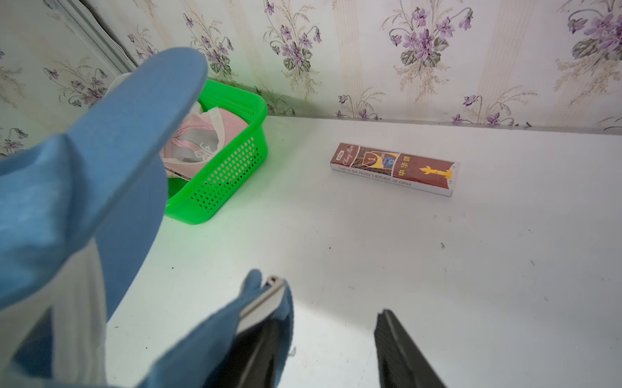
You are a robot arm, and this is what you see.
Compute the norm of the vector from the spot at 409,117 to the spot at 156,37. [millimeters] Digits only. 621
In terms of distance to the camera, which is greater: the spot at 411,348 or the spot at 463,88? spot at 463,88
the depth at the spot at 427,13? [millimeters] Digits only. 326
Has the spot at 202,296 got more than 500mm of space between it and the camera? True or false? false
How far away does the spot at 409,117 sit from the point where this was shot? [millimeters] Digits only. 452
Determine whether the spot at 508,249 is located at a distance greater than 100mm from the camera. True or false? true
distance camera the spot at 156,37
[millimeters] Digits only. 582
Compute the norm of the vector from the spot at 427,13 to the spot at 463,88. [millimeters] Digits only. 127
